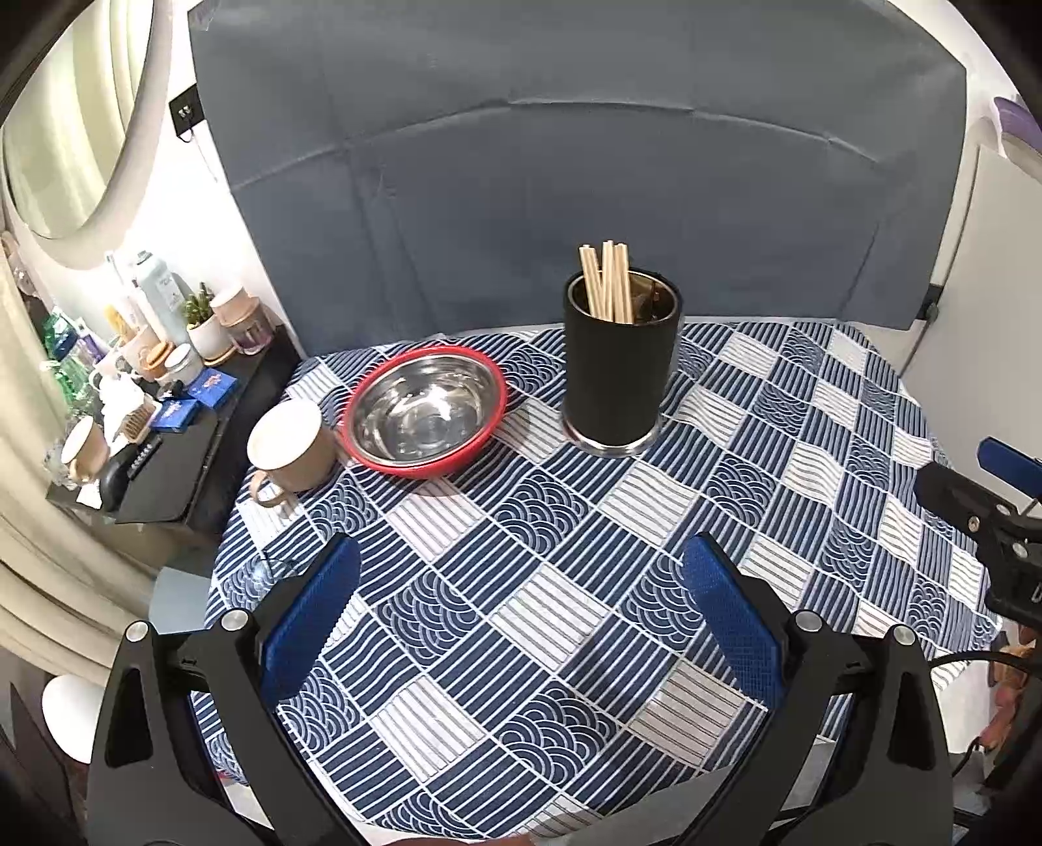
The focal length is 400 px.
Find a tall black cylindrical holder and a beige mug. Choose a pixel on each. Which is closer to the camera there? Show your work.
Tall black cylindrical holder: pixel (617, 368), depth ≈ 33.6 cm
Beige mug: pixel (291, 450), depth ≈ 37.2 cm
Compare the depths: 33.6 < 37.2
Closer: tall black cylindrical holder
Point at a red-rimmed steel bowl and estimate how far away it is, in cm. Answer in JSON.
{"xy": [424, 412], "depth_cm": 45.1}
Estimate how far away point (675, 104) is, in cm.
31.7
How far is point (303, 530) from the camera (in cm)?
38.1
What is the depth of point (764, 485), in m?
0.368
